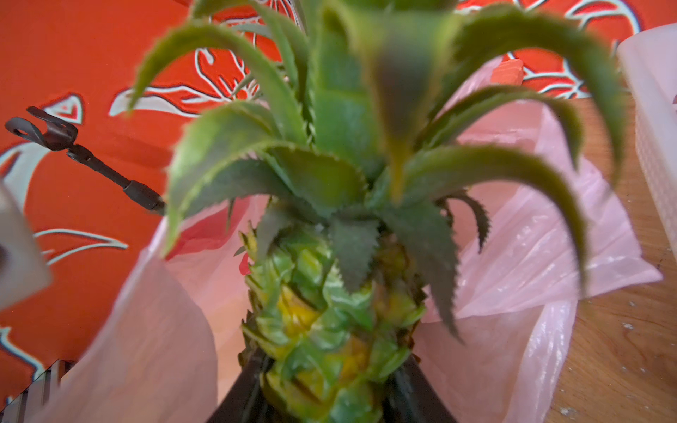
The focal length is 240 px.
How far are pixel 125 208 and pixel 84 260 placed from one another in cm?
9.2

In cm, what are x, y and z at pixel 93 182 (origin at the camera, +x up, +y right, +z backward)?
(3.4, -36.5, -36.3)

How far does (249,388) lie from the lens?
0.216 feet

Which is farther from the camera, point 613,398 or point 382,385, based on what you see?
point 613,398

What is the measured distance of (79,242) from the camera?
0.366 meters

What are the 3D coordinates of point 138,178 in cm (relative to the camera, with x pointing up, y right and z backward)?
(4.4, -33.2, -40.8)

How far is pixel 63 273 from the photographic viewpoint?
0.359 meters

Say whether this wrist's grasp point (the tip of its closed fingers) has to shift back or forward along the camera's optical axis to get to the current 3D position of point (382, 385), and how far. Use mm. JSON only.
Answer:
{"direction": "back", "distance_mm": 28}

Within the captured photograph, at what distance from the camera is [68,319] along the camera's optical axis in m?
0.370

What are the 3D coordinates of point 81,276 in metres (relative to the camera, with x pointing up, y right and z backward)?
(-0.104, -0.395, -0.374)

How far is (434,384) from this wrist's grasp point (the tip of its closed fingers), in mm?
142

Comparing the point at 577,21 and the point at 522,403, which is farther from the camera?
the point at 577,21

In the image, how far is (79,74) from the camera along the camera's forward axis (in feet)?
1.112

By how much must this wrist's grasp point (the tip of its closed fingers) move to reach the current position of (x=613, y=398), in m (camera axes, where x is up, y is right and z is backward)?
(-0.062, 0.176, -0.054)

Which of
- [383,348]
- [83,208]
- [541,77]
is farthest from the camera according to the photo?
[541,77]

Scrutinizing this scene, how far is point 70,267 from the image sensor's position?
36.3cm

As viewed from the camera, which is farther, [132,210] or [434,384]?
[132,210]

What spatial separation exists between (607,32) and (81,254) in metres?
0.825

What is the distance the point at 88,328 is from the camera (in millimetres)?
387

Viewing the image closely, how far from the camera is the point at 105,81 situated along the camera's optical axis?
1.178 ft

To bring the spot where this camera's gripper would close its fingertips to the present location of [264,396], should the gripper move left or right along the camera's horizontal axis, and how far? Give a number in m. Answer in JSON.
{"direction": "left", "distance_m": 0.020}

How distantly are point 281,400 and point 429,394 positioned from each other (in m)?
0.040

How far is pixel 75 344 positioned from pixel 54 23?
1.449ft

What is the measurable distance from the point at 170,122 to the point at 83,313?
0.326 m

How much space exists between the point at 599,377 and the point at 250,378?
0.227 meters

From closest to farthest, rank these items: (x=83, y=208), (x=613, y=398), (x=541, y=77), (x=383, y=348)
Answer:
(x=383, y=348) < (x=613, y=398) < (x=83, y=208) < (x=541, y=77)

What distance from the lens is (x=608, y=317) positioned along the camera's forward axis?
17.5 centimetres
